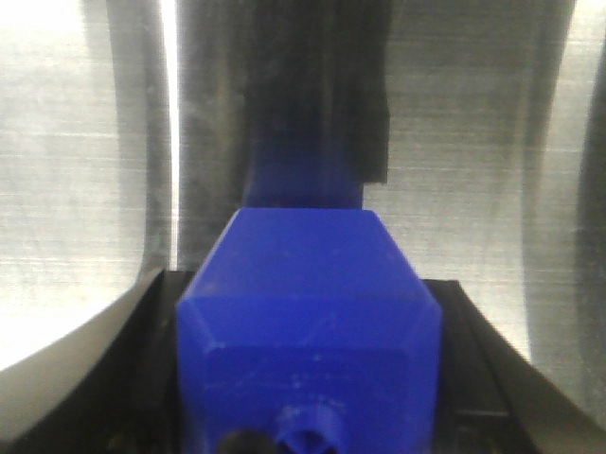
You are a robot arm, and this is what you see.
Point (314, 332) is less than 200 mm from camera, true? True or false?
Answer: True
Give me the direct distance from point (478, 427) to point (125, 219).
Answer: 127 mm
In this picture, how far from the camera is point (243, 431)?
Answer: 64 mm
How much further from the camera does point (114, 100) appear to be than point (478, 427)?
Answer: 83 mm
What depth does the camera see point (276, 171) at?
Answer: 157 mm
